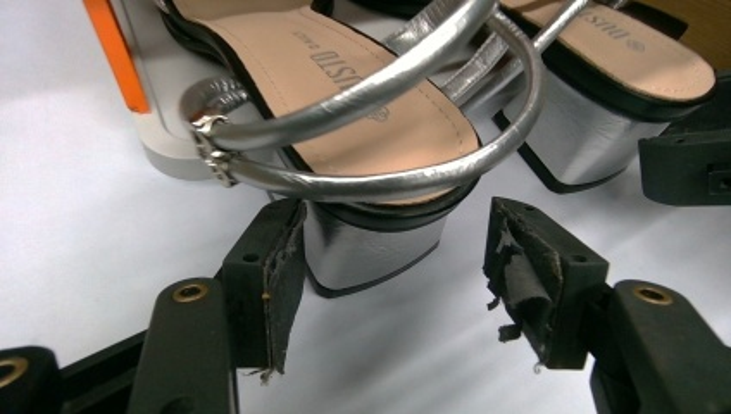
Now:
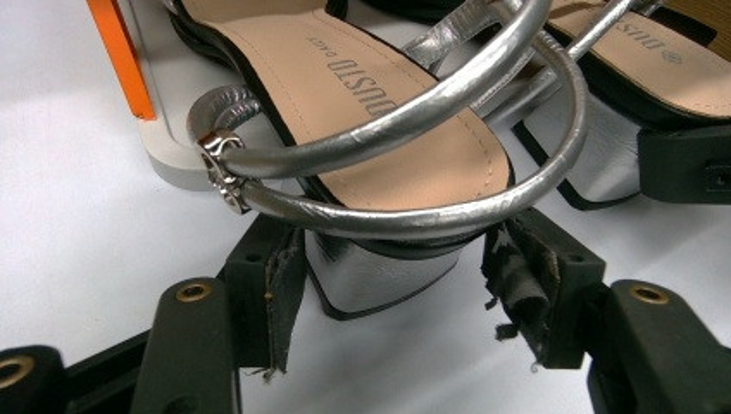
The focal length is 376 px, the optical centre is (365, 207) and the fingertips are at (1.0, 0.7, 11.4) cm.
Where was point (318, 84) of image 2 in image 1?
[301, 74]
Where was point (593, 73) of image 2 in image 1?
[564, 62]
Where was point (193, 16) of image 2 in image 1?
[184, 14]
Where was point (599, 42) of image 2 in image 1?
[565, 31]
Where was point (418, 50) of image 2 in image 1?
[397, 43]
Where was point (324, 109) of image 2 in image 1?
[307, 96]
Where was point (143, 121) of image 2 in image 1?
[138, 114]
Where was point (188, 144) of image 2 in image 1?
[182, 133]
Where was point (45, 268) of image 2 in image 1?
[45, 260]
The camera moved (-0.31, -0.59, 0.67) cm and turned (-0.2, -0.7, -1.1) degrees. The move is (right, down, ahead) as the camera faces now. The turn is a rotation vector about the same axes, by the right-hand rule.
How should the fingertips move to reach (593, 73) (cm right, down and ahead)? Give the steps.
Match in image 1: (564, 62)
Lens distortion: small
Corrected for the turn = (564, 62) rotated by (0.2, 0.7, 1.1) degrees = (573, 63)
Shift in x = 573 - 593 = -20 px
Pixels from centre = 573 - 365 = 208 px
Depth = (focal length * move right - pixels from centre * move ahead) / shift = (376 * (-0.31) - 208 * 0.67) / (-20) = (-116.56 - 139.36) / (-20) = -255.92 / (-20) = 12.8 cm
Right of the camera = (x - centre x) * depth / focal length = (593 - 365) * 12.8 / 376 = 7.8 cm
Down from the camera = (y - centre y) * depth / focal length = (73 - 207) * 12.8 / 376 = -4.6 cm
From the fingertips = (right, down, depth) - fingertips = (7.8, -4.6, 12.8) - (1.0, 0.7, 11.4) = (6.8, -5.3, 1.4) cm
Between the fingers? no
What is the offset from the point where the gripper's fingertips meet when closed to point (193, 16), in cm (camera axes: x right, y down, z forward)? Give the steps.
Match in image 1: (184, 14)
Lens distortion: small
Corrected for the turn = (184, 14) rotated by (0.2, 0.7, 1.1) degrees = (193, 10)
Shift in y = 10 - 16 = -6 px, too small to triangulate
Depth by eye: about 11.5 cm
Right of the camera = (x - centre x) * depth / focal length = (193 - 365) * 11.5 / 376 = -5.3 cm
Down from the camera = (y - centre y) * depth / focal length = (16 - 207) * 11.5 / 376 = -5.8 cm
From the fingertips = (right, down, depth) - fingertips = (-5.3, -5.8, 11.5) - (1.0, 0.7, 11.4) = (-6.3, -6.5, 0.1) cm
Between the fingers? no
